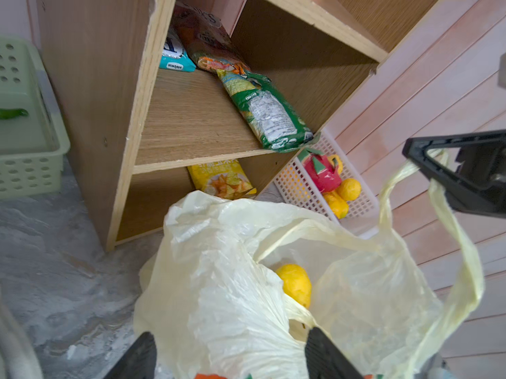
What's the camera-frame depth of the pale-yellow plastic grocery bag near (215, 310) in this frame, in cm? 16.9 centimetres
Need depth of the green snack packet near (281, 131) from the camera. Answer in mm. 307 millimetres
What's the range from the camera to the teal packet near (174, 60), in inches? 11.5 inches
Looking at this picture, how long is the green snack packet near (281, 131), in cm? 14.1 centimetres
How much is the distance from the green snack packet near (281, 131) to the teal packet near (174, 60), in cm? 16.2 centimetres
